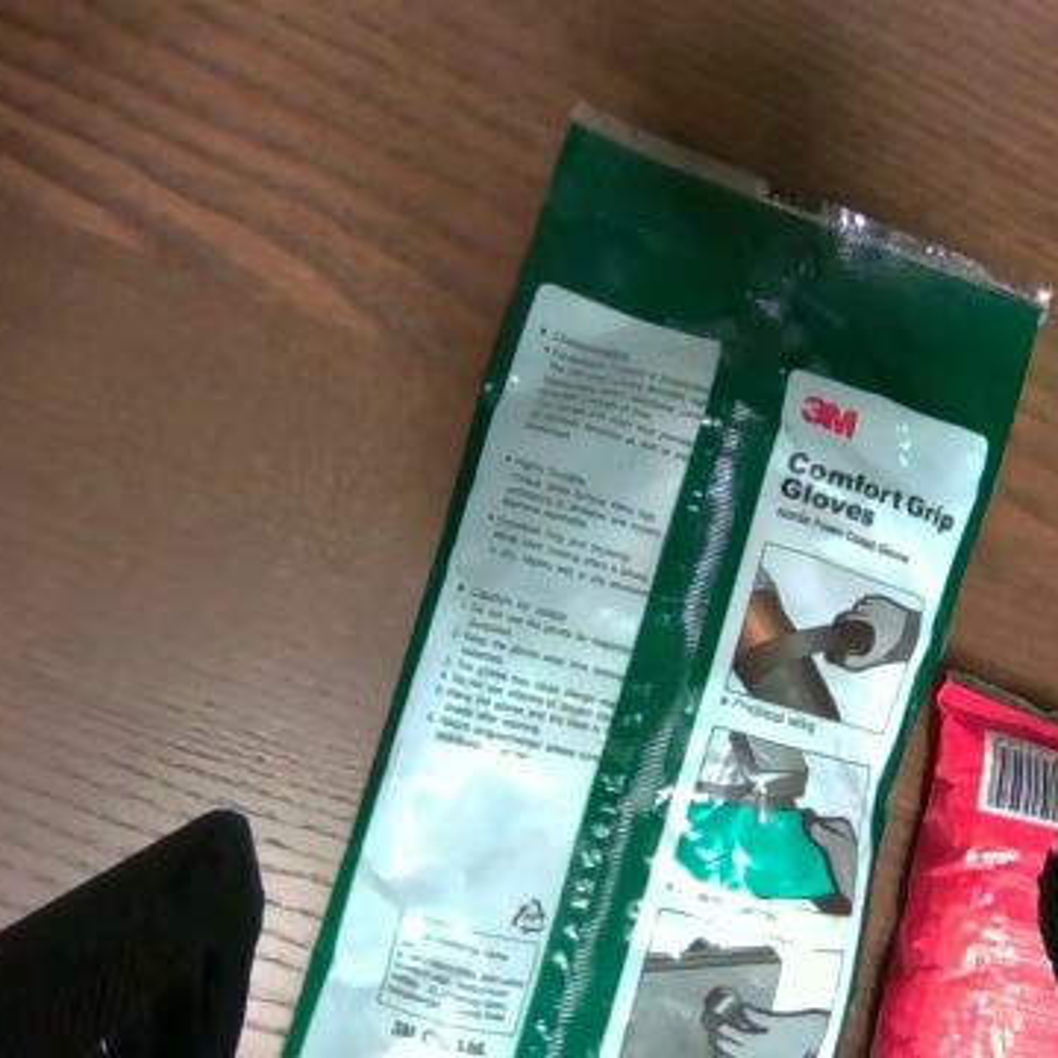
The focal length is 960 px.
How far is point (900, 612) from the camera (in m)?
0.253
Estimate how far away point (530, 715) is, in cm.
23.4
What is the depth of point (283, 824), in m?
0.234
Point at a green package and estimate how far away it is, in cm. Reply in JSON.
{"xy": [750, 386], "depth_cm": 24.7}
